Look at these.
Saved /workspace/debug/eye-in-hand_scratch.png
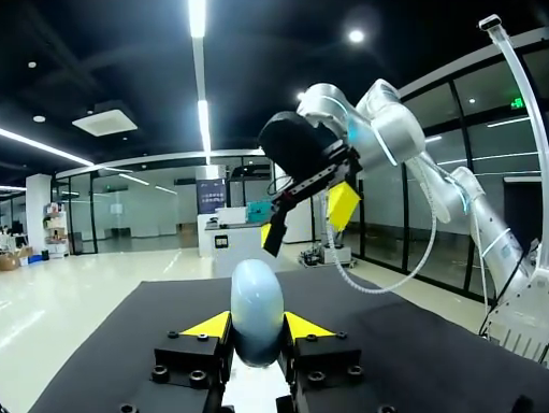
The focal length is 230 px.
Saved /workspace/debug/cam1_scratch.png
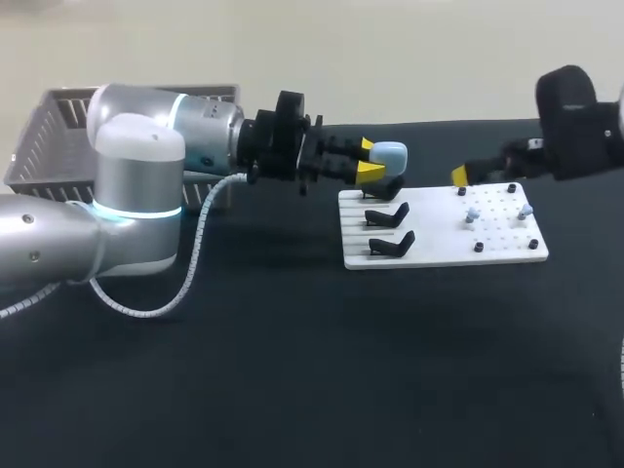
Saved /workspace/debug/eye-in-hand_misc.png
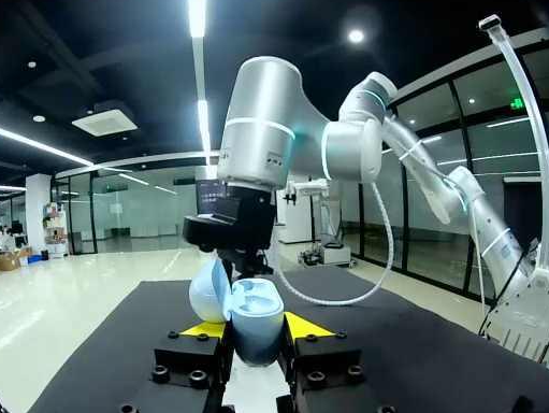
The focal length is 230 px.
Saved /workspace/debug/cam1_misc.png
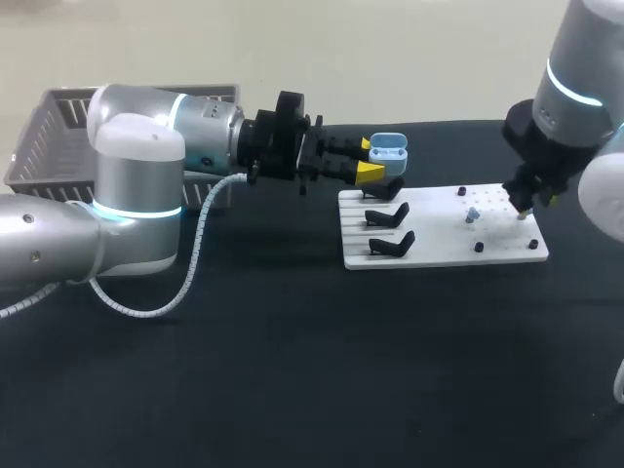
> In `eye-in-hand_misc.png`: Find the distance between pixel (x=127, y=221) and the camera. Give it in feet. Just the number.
14.4
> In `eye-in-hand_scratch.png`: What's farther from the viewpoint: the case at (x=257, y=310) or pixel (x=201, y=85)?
pixel (x=201, y=85)
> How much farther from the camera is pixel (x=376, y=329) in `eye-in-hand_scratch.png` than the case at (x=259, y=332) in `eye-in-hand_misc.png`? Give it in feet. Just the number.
0.8
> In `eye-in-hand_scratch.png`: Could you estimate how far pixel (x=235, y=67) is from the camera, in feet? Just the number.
7.8
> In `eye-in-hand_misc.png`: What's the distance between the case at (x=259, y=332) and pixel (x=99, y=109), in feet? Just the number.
11.8
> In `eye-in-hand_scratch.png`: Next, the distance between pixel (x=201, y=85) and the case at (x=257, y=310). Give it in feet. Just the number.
9.5
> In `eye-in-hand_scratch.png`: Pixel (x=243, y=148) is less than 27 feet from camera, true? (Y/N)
Y
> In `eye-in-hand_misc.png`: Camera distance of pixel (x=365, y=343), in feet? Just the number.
0.9
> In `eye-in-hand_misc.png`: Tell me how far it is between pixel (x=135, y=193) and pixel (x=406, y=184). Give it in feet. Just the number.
17.3
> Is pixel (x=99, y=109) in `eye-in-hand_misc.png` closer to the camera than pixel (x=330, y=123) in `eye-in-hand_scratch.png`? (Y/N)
N
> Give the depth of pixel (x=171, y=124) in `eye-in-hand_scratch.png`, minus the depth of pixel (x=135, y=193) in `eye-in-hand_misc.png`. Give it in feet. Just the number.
-3.1
